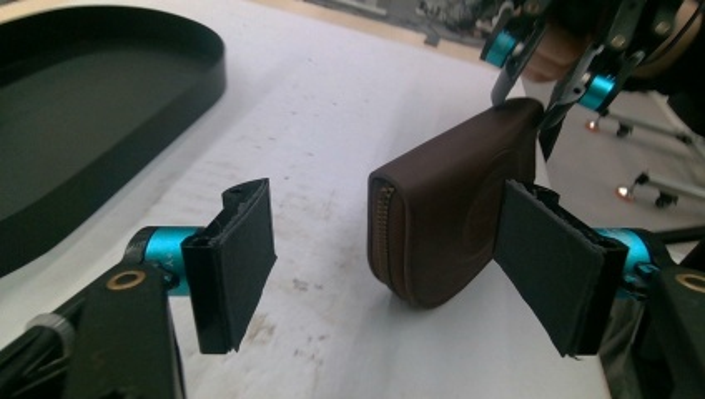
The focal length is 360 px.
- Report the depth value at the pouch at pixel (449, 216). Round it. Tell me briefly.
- About 6 in from the camera.
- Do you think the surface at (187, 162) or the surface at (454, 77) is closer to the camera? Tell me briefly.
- The surface at (187, 162) is closer to the camera.
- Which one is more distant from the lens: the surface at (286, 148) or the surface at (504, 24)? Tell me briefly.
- Looks like the surface at (286, 148).
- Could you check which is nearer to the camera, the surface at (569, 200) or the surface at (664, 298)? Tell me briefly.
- The surface at (664, 298) is nearer.
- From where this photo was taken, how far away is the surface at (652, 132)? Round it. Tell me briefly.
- Around 80 in.
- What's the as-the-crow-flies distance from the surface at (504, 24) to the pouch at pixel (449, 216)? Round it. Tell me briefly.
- 4 in or so.
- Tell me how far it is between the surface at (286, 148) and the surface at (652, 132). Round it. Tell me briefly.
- Looks like 98 in.
